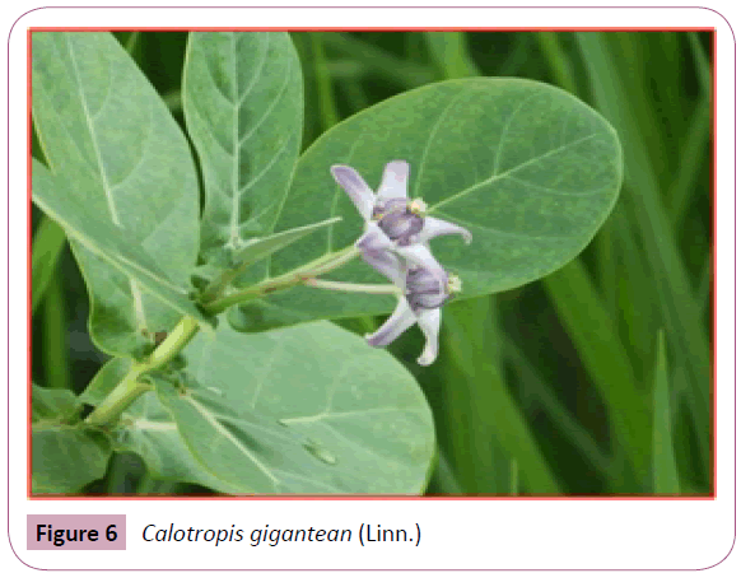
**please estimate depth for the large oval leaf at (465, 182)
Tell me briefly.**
The large oval leaf at (465, 182) lies at roughly 42.9 cm from the camera.

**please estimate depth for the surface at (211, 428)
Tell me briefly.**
The surface at (211, 428) lies at roughly 41.9 cm from the camera.

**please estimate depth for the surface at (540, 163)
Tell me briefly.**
The surface at (540, 163) lies at roughly 43.2 cm from the camera.

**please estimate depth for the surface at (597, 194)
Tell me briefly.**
The surface at (597, 194) lies at roughly 43.1 cm from the camera.

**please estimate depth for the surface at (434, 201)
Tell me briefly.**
The surface at (434, 201) lies at roughly 43.1 cm from the camera.

